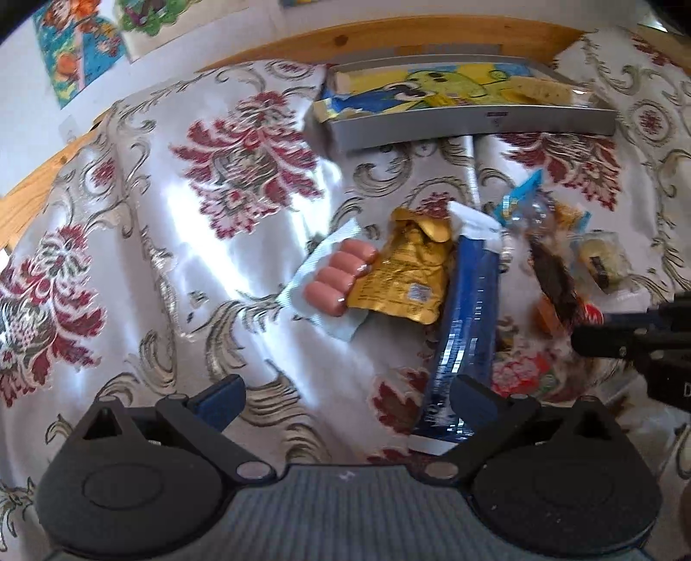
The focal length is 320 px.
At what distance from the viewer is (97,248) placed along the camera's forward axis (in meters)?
0.231

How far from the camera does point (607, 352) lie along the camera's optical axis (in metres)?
0.123

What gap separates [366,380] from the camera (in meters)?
0.189

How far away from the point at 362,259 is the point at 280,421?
132mm

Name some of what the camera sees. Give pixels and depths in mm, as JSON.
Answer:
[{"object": "gold foil pouch", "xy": [406, 276], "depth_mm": 209}, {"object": "floral white cloth", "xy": [173, 242], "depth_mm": 207}, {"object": "shallow grey tray", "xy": [475, 125], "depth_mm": 271}]

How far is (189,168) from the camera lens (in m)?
0.257

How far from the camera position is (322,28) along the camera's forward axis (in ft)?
1.226

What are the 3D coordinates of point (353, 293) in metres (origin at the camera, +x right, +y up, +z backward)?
(0.003, 0.004, -0.218)

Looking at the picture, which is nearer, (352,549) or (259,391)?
(352,549)

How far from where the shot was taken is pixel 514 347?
7.65 inches

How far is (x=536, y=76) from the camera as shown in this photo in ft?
1.214

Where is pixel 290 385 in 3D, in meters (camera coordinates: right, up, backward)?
(-0.032, -0.048, -0.171)

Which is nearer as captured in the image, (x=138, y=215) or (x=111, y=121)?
(x=138, y=215)

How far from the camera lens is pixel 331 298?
223mm

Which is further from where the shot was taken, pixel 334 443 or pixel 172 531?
pixel 334 443

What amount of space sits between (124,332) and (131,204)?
11.9cm

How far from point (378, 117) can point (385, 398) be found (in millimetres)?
246

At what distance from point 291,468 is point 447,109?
31.1cm
